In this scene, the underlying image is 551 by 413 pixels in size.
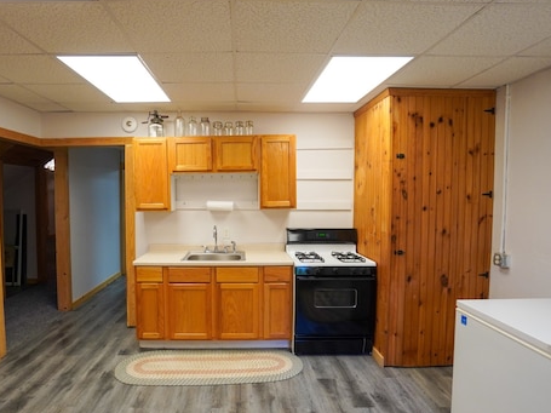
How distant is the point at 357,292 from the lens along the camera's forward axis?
303 cm

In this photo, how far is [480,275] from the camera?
299 cm

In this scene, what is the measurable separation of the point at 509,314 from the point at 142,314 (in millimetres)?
2848

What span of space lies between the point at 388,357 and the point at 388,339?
171 millimetres

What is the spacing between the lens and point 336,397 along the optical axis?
2.40 metres

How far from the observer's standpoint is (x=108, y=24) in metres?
1.71

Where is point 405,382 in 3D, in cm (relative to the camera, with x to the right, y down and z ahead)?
(105, 147, 268)

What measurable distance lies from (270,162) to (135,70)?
154 cm

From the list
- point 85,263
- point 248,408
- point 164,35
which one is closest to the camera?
point 164,35

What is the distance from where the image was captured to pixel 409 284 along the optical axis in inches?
114

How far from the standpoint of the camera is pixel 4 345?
2.67 metres

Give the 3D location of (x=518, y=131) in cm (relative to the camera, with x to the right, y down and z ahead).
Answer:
(193, -59, 280)

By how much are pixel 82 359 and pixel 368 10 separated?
3517 millimetres

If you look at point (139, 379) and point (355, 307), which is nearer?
point (139, 379)

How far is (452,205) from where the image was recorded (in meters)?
2.96

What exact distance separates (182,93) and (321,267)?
207 cm

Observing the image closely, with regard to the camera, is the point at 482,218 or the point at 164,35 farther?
the point at 482,218

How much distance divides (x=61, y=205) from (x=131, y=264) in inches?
52.7

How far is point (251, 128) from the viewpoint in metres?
3.42

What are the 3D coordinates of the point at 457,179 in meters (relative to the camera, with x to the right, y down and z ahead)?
(1.56, -0.22, 2.97)

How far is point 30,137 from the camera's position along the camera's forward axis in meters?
3.14

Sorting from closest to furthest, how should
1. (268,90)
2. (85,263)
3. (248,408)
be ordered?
(248,408) < (268,90) < (85,263)

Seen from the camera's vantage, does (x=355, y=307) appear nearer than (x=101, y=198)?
Yes
